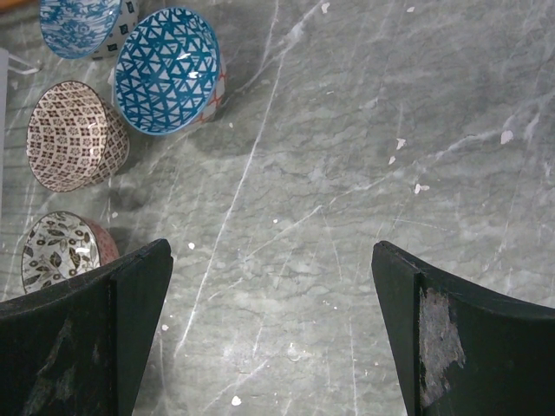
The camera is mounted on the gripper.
With pixel columns counted from the left edge, is the centre column minus the blue bowl near 168,64's column positive or negative?
(A) negative (B) positive
B
Does dragging the petal-patterned bowl near 66,246 leftward take it away from the middle of the image?
(A) no (B) yes
B
Should a planner that only sees the left half of the picture be able to grasp the petal-patterned bowl near 66,246?
(A) yes (B) no
A
